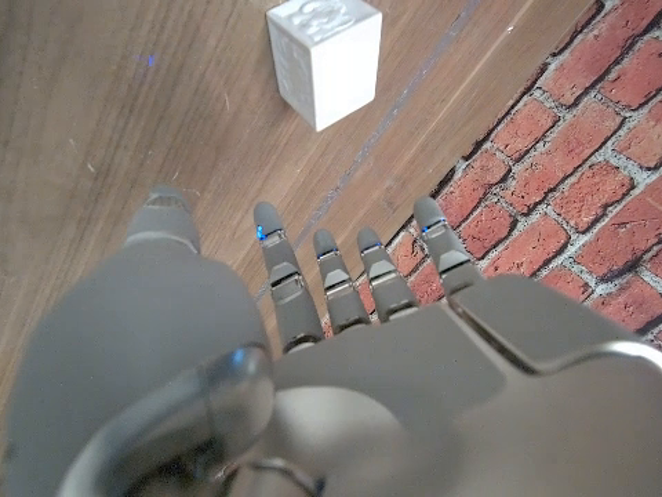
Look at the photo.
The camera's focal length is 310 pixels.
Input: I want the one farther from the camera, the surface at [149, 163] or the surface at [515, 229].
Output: the surface at [515, 229]
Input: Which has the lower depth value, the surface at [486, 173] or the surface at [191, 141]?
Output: the surface at [191, 141]
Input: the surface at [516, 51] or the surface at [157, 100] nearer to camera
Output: the surface at [157, 100]
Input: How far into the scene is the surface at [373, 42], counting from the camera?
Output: 0.197m
